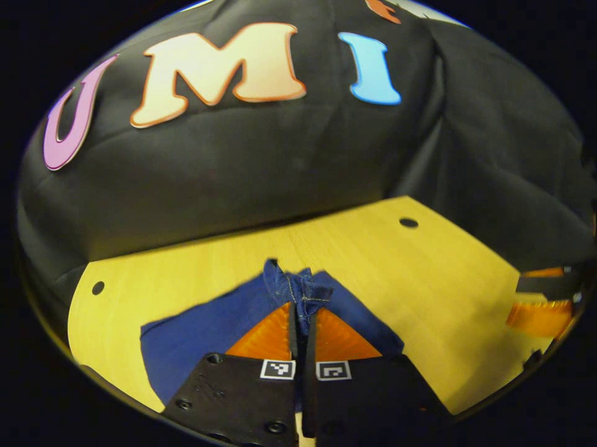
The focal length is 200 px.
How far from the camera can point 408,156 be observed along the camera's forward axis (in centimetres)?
48.1

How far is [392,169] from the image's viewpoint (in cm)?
49.3

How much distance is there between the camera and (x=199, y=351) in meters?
0.181

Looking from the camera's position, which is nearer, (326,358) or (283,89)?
(326,358)

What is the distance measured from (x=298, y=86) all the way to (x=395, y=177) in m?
0.393

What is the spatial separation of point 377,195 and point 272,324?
1.699 feet

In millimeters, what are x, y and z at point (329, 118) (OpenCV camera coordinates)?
(61, -247, 352)

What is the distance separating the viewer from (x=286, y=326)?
10.3 centimetres

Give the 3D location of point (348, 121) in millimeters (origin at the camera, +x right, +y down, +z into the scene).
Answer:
(107, -253, 368)

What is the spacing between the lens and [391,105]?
0.363 m

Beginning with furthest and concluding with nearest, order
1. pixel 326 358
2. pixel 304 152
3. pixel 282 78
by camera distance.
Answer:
pixel 304 152, pixel 282 78, pixel 326 358

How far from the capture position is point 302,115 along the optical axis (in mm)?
332

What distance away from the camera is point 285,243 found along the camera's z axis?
414mm

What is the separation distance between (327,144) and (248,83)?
0.221 m

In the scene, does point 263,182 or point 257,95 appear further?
point 263,182

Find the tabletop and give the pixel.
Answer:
[407,273]

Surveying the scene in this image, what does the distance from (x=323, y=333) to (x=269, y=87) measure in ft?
1.318

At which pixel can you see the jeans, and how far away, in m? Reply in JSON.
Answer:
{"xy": [196, 329], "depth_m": 0.215}

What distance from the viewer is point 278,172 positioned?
0.390 m
